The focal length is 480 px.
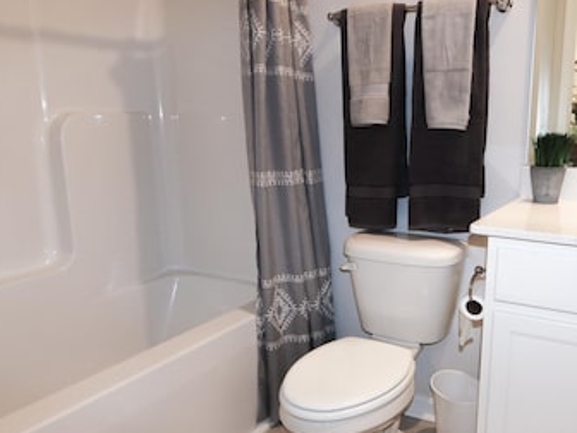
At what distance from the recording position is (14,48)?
6.35 ft

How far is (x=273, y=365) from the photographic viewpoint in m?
1.82

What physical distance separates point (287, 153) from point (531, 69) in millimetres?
871

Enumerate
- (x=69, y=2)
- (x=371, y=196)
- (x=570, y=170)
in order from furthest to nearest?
1. (x=69, y=2)
2. (x=371, y=196)
3. (x=570, y=170)

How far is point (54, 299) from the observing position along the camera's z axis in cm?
206

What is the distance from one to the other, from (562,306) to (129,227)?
1.84 m

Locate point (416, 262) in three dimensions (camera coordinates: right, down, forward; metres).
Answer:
(0.42, 0.15, 1.49)

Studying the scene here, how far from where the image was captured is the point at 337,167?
191 cm

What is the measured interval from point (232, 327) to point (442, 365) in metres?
0.81

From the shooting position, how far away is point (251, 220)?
2187 mm

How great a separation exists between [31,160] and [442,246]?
1.54m

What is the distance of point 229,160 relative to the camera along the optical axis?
2219mm

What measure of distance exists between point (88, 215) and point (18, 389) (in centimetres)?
67

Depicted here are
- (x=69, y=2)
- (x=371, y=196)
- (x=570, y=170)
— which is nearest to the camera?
(x=570, y=170)

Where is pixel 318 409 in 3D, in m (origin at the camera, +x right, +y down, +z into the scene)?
(0.09, 0.51, 1.25)

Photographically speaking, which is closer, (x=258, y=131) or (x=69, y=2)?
(x=258, y=131)

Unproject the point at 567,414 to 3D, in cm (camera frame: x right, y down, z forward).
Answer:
(68, 49, 105)

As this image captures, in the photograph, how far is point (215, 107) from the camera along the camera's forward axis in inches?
87.1

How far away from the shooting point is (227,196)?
2262mm

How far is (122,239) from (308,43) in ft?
3.85

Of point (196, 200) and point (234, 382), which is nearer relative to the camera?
point (234, 382)

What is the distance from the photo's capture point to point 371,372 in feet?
4.47
